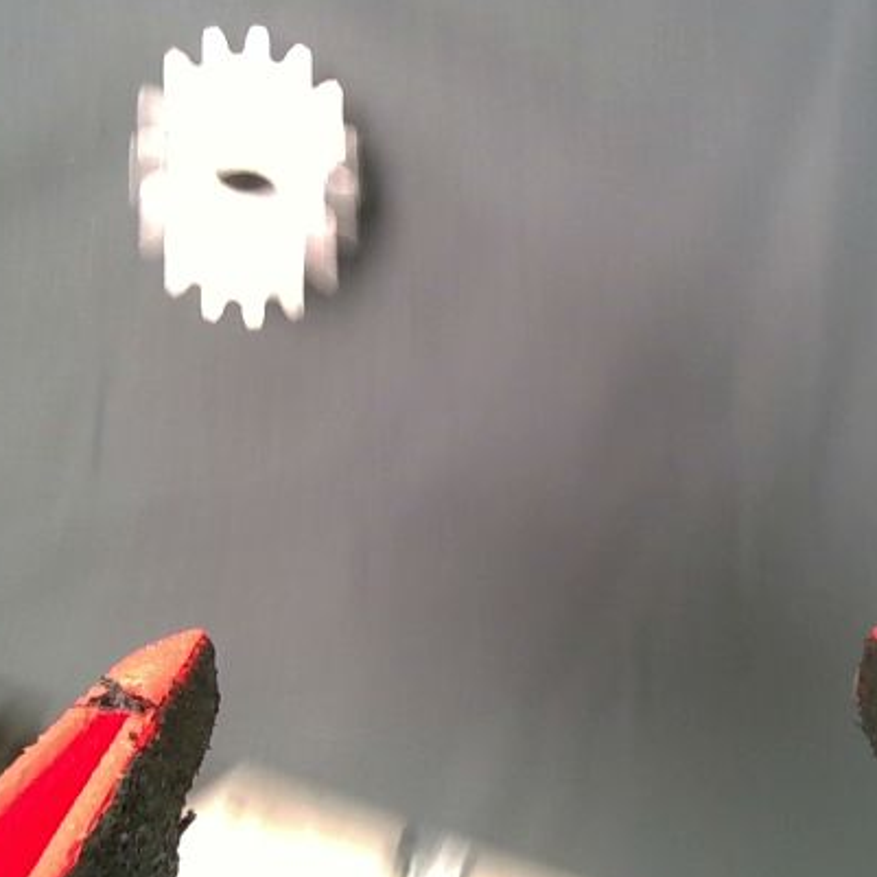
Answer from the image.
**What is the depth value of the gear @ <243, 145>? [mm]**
196 millimetres

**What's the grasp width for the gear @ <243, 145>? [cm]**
5.3 centimetres

